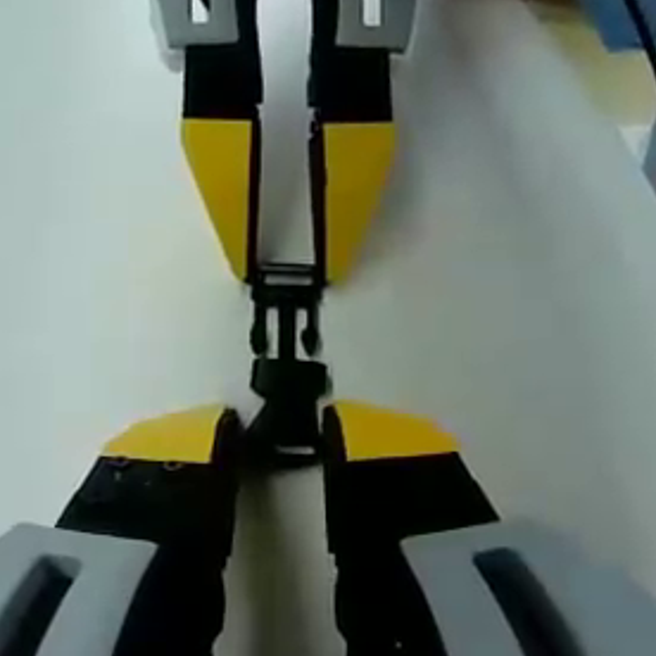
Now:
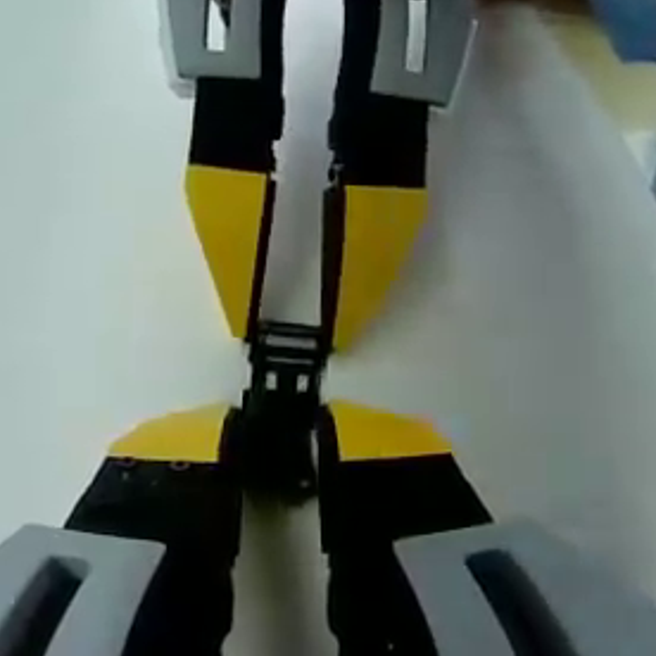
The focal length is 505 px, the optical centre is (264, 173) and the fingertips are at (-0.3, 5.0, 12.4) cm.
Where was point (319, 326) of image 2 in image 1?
[313, 263]
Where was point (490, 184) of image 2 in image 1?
[467, 146]
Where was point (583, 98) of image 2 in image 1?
[561, 71]
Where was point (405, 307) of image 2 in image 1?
[391, 249]
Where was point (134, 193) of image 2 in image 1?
[131, 184]
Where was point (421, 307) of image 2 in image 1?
[406, 251]
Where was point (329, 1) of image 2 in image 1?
out of view
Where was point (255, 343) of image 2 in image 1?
[255, 283]
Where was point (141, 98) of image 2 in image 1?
[136, 90]
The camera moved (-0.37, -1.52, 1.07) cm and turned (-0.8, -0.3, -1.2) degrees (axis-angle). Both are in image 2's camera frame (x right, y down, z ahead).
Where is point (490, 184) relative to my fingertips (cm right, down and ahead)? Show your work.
Same point in image 1: (467, 146)
Lens distortion: significant, but it mostly cancels in the depth
Without the rotation = (467, 146) rotated by (0.8, 0.3, 1.2) degrees = (471, 143)
Disparity in y = 143 - 184 = -41 px
Pixels from centre = 143 - 173 = -30 px
Depth = (focal length * move down - pixels from centre * move ahead) / disparity = (505 * (-1.52) - (-30) * 1.07) / (-41) = (-767.6 - (-32.1)) / (-41) = -735.5 / (-41) = 17.9 cm
Right of the camera ~ 8.7 cm
Down from the camera ~ 0.4 cm
Offset = (right, down, depth) - fingertips = (8.7, 0.4, 17.9) - (-0.3, 5.0, 12.4) = (9.0, -4.6, 5.5) cm
Between the fingers? no
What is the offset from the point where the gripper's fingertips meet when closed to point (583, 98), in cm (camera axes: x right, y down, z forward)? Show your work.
Same point in image 1: (561, 71)
Lens distortion: too large to triangulate
Depth ~ 22.8 cm
Right of the camera ~ 17.0 cm
Down from the camera ~ -4.0 cm
Offset = (right, down, depth) - fingertips = (17.0, -4.0, 22.8) - (-0.3, 5.0, 12.4) = (17.3, -9.0, 10.4) cm
Between the fingers? no
